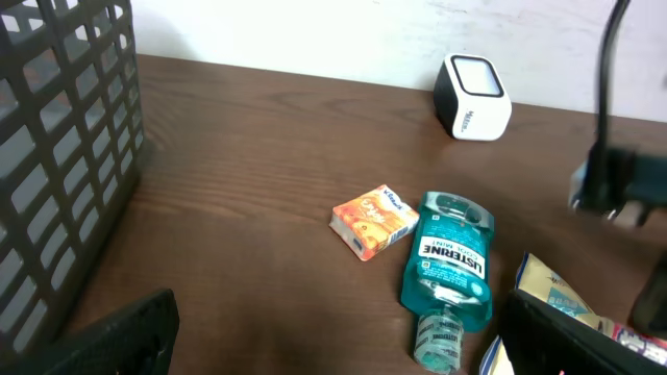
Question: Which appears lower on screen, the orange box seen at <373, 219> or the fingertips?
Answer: the fingertips

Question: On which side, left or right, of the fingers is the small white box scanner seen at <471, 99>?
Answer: right

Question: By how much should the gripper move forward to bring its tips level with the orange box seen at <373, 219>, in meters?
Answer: 0.20 m

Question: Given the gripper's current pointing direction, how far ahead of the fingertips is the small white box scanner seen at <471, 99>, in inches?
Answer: 16 in

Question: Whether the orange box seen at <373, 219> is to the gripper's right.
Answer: yes

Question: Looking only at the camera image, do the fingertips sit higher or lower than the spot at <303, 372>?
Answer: higher

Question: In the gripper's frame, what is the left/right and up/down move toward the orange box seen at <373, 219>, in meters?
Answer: right by 0.03 m / down by 0.09 m

